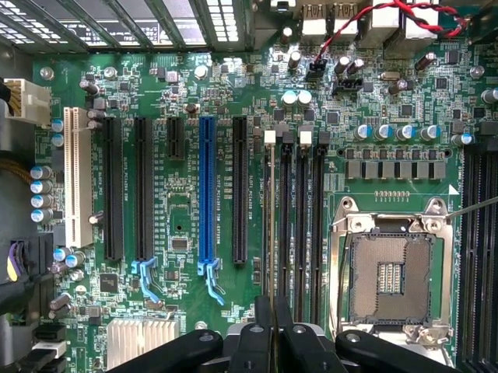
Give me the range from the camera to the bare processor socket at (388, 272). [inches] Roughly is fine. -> around 8 in
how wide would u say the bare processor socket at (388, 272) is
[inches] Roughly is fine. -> around 2 in
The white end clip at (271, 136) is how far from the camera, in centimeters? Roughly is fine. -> around 18 cm
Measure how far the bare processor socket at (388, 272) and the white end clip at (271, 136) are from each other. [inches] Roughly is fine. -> around 5 in
